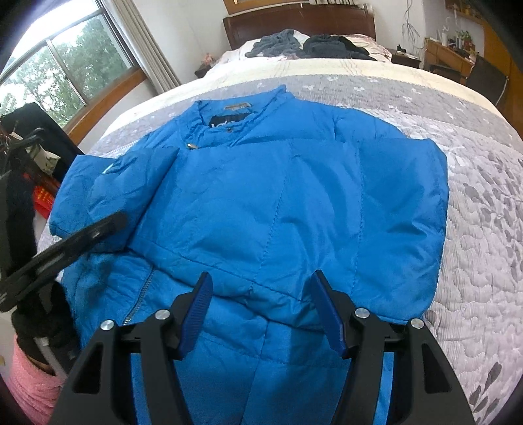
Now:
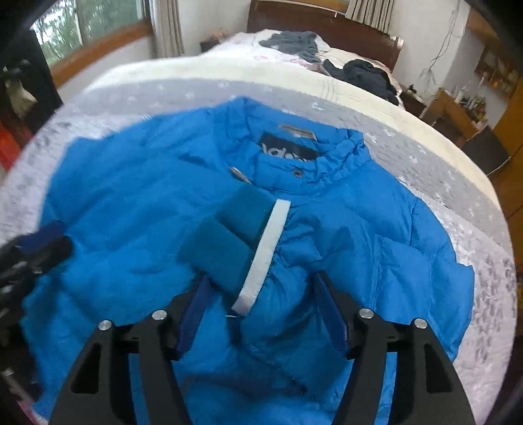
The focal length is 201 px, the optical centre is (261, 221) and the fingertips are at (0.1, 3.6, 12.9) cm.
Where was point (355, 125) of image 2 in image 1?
[296, 84]
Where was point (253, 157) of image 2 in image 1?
[202, 133]
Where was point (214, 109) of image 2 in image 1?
[180, 116]
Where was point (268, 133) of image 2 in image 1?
[215, 116]
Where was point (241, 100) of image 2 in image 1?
[196, 104]
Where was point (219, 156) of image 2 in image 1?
[181, 141]
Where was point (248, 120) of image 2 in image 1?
[202, 113]
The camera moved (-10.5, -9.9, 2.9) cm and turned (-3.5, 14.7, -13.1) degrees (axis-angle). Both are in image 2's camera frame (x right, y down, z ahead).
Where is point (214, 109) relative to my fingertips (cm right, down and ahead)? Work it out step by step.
In image 1: (180, 116)
Lens distortion: too large to triangulate
Depth ≈ 21.6 cm
Right of the camera ≈ -5.7 cm
Down from the camera ≈ -13.9 cm
Offset = (right, down, depth) - fingertips = (-5.7, -13.9, 21.6) - (0.1, 3.6, 12.9) = (-5.8, -17.5, 8.7) cm
Between the fingers? no
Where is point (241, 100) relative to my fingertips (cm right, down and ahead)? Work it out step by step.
In image 1: (196, 104)
Lens distortion: too large to triangulate
Depth ≈ 22.2 cm
Right of the camera ≈ -2.6 cm
Down from the camera ≈ -15.5 cm
Offset = (right, down, depth) - fingertips = (-2.6, -15.5, 22.2) - (0.1, 3.6, 12.9) = (-2.7, -19.1, 9.3) cm
Between the fingers? no
